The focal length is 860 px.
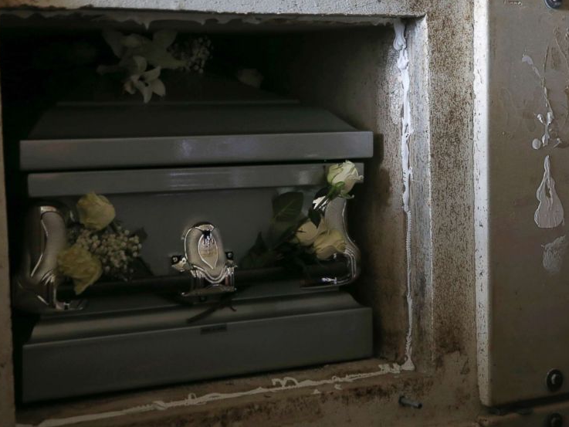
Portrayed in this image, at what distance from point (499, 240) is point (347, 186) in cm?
33

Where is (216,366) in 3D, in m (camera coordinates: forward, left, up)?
(1.73, 0.14, -0.31)

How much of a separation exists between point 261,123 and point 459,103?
415mm

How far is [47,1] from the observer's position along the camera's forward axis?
1.42m

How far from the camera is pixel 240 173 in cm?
175

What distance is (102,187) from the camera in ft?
5.38

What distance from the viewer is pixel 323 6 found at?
1.60 m

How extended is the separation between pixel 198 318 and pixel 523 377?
0.69m

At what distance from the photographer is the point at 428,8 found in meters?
1.69

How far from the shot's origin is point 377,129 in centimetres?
189

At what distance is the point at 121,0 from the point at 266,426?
82 centimetres

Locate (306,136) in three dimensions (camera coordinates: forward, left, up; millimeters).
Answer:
(1794, -45, 162)

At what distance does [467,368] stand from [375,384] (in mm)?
209

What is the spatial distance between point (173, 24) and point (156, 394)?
2.39ft

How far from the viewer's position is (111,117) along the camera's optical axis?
5.70 feet

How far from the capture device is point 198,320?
5.67 ft

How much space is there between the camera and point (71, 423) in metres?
1.53

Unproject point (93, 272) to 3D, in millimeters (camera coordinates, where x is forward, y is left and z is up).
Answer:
(1608, 355, -109)
